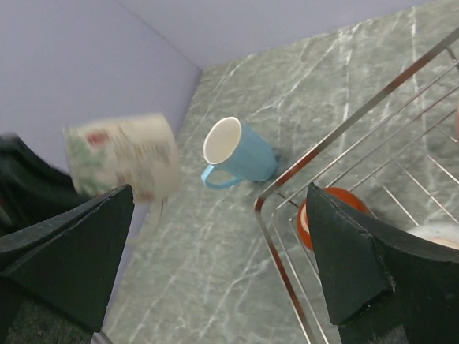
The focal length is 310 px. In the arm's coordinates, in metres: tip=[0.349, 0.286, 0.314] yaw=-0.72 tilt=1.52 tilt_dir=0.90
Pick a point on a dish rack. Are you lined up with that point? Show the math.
Dish rack: pixel (393, 152)
Going straight down, the gripper lands at: (418, 293)
Error right in the picture ≈ 0.025 m, ignoring height (the point only appears left of the landing spot because of the viewpoint)
Error up in the picture ≈ 0.171 m
Picture right, in the arm's axes = (cos(yaw), sin(yaw)) = (cos(-0.72), sin(-0.72)) = (0.752, -0.659)
Picture up, in the arm's axes = (-sin(yaw), cos(yaw)) = (0.659, 0.752)
Move = error right × picture right + error up × picture up = 0.025 × (0.752, -0.659) + 0.171 × (0.659, 0.752) = (0.131, 0.112) m
Target = tip + move = (0.349, 0.286) + (0.131, 0.112) = (0.480, 0.398) m
Length of the move = √(0.131² + 0.112²) = 0.172 m
Lined up (within 0.02 m)? 0.172 ≥ 0.02, so no
